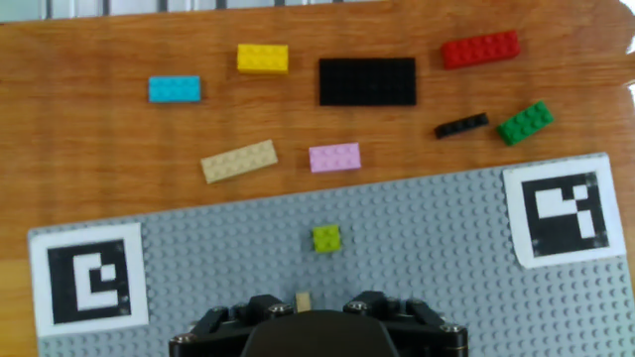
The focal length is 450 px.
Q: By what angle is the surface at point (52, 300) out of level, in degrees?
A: 1 deg.
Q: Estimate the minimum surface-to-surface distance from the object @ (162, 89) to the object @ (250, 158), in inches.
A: 1.5 inches.
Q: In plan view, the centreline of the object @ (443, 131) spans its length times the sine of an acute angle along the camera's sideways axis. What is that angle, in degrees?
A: 77 deg.
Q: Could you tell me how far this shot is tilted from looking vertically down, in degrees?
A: 5 deg.
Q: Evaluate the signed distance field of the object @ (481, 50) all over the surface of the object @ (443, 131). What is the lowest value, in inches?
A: 1.3 inches.
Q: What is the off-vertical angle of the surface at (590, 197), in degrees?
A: 89 deg.
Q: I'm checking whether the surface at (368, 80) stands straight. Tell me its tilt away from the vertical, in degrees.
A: 90 deg.
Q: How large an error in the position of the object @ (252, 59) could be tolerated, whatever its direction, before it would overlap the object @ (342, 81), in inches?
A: 0.8 inches.
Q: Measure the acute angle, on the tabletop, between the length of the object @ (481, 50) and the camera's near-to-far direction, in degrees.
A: 81 deg.
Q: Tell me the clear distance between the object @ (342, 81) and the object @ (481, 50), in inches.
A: 0.7 inches.
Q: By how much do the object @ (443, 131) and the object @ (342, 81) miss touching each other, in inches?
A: 0.8 inches.
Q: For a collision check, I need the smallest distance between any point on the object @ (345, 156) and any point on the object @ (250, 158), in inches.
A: 0.9 inches.
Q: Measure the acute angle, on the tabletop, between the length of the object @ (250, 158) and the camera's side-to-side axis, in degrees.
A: 17 deg.
